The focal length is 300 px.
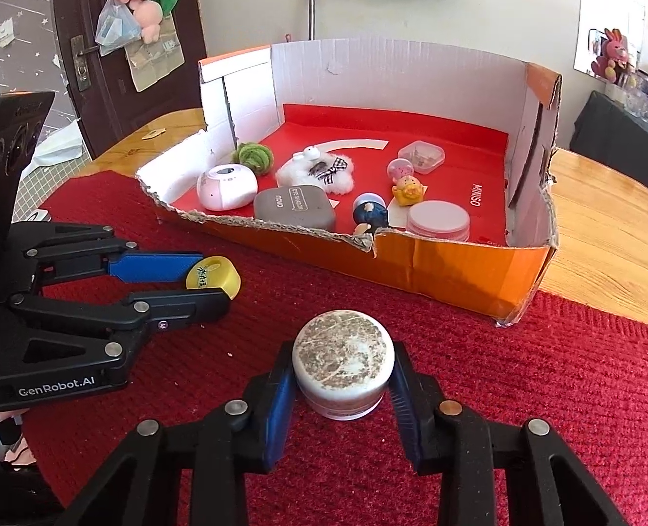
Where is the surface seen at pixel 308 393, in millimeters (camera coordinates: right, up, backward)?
(-5, -43, -93)

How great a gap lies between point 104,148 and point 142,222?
1214 millimetres

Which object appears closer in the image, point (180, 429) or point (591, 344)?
point (180, 429)

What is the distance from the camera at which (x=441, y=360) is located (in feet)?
0.406

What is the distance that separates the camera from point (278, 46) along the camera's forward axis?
27.4 centimetres

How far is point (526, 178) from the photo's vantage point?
167 millimetres

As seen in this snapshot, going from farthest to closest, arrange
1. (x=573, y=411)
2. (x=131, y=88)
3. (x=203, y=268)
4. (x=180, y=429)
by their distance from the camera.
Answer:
(x=131, y=88)
(x=203, y=268)
(x=573, y=411)
(x=180, y=429)

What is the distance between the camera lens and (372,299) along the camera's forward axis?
0.151 metres

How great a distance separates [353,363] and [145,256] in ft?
0.407

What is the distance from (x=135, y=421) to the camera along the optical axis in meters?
0.114

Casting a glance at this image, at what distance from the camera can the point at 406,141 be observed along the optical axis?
280 mm

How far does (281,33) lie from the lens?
1078mm

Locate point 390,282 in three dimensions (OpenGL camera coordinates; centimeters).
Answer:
(3.3, -1.0, -14.9)

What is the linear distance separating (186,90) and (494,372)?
1.733 meters

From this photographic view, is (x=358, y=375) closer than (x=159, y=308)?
Yes

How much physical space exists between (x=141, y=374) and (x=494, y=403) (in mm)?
176

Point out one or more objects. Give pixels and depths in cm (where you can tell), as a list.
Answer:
- dark door (81, 35)
- speckled lid (344, 359): 9.3 cm

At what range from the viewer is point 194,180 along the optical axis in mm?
258
